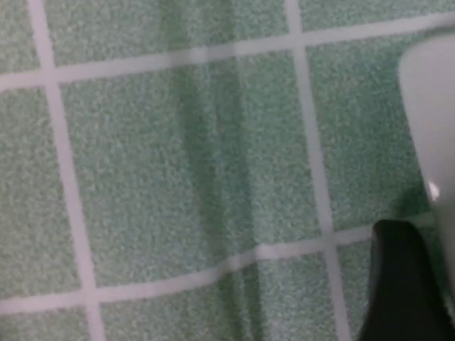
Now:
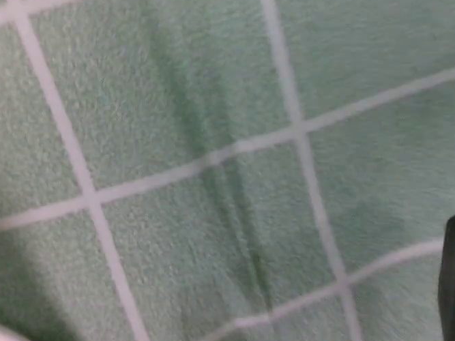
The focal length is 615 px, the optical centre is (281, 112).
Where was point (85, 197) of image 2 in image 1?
[83, 293]
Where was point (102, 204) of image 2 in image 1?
[101, 304]
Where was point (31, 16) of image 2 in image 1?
[62, 86]
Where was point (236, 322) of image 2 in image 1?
out of view
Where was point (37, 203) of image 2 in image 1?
[25, 291]
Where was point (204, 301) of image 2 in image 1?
out of view
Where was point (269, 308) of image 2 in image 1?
out of view
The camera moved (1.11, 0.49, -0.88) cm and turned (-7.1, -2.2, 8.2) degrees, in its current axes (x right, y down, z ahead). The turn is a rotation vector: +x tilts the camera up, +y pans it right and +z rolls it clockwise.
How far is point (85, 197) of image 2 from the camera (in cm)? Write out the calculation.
Same point in image 1: (83, 293)
Lens distortion: small
With the camera's turn undone = (83, 293) rotated by (7.1, 2.2, -8.2) degrees = (136, 235)
Parallax in x = 136 − 85 = 51 px
Pixels from centre = 136 − 281 = -145 px
Depth = (focal length × move right − pixels from centre × move ahead) ÷ parallax = (615 × 1.11 − (-145) × (-0.88)) ÷ 51 = (682.65 − 127.6) ÷ 51 = 555.05 ÷ 51 = 10.9 cm
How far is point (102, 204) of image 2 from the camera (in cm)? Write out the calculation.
Same point in image 1: (101, 304)
Lens distortion: small
With the camera's turn undone = (101, 304) rotated by (7.1, 2.2, -8.2) degrees = (154, 243)
Parallax in x = 154 − 102 = 52 px
Pixels from centre = 154 − 281 = -127 px
Depth = (focal length × move right − pixels from centre × move ahead) ÷ parallax = (615 × 1.11 − (-127) × (-0.88)) ÷ 52 = (682.65 − 111.76) ÷ 52 = 570.89 ÷ 52 = 11.0 cm
